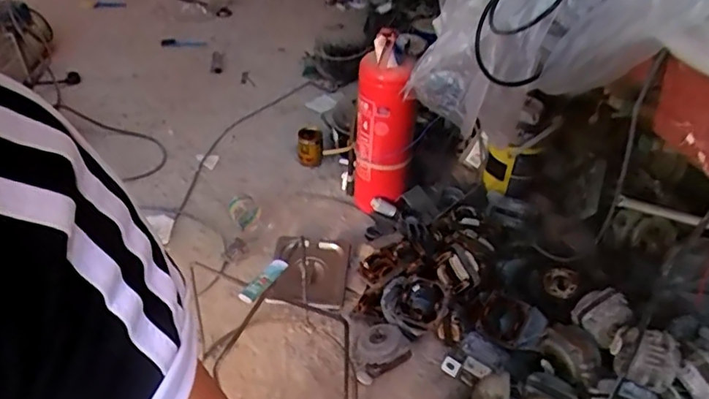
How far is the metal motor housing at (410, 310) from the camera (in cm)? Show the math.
Endpoints: (385, 286), (440, 317)
Physical span ≈ 11.3 cm
Apparent span = √((440 − 385)² + (317 − 286)²) = 63 px
Focal length ≈ 550 px
Distance = focal length × physical span ÷ apparent span = 550 × 11.3 ÷ 63 = 98.7 cm
